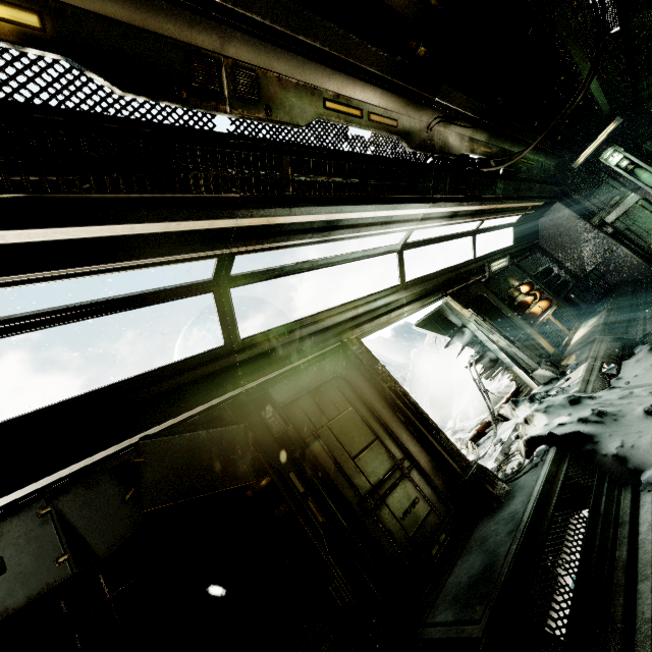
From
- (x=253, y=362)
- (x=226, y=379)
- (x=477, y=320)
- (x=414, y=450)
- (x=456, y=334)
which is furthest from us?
(x=456, y=334)

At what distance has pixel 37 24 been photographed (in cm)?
174

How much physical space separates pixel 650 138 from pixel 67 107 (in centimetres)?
1562

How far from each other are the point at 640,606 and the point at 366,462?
235 cm

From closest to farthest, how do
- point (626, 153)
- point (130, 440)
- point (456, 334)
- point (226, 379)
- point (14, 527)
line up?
point (14, 527) < point (130, 440) < point (226, 379) < point (456, 334) < point (626, 153)

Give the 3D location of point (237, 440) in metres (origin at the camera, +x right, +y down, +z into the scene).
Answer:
(-0.90, 1.16, 3.31)

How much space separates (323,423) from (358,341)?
1.45 meters

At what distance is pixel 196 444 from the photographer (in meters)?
3.12

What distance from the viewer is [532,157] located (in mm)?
8859

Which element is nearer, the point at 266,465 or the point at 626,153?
the point at 266,465

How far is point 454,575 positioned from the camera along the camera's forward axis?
10.4 ft

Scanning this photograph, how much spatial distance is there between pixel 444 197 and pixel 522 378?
4.07 metres

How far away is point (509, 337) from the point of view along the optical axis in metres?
6.96

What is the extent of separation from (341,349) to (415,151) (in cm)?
306

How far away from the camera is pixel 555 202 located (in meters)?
12.6

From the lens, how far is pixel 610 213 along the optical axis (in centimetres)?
1170

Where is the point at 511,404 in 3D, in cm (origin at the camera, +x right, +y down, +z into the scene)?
(370, 157, 648)

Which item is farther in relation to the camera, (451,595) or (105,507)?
(451,595)

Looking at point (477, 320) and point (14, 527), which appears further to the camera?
point (477, 320)

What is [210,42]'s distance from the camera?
2355mm

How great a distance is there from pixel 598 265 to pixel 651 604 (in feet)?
44.8

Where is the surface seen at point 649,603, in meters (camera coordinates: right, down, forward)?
(2.15, 1.84, 2.17)

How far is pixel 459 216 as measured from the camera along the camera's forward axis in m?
6.70
